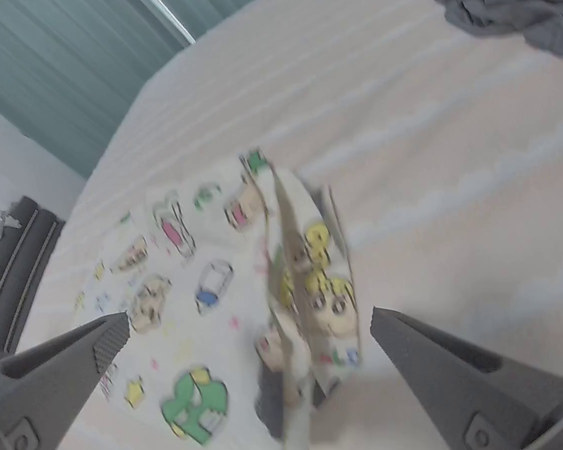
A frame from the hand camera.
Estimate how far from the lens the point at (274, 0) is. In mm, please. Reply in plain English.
664 millimeters, roughly.
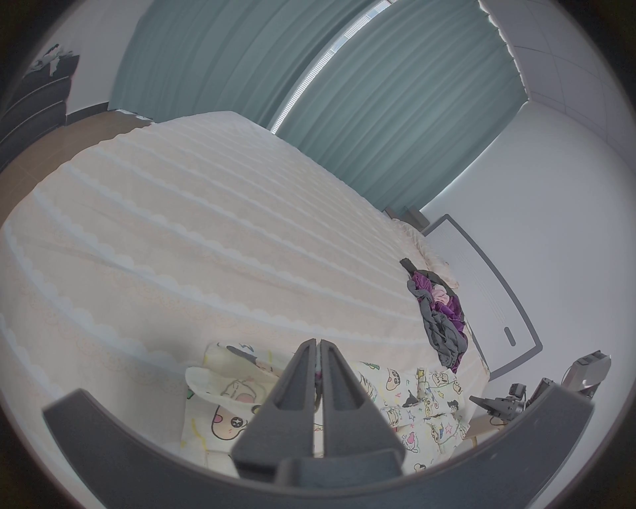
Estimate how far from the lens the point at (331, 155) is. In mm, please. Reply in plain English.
1355 millimeters, roughly.
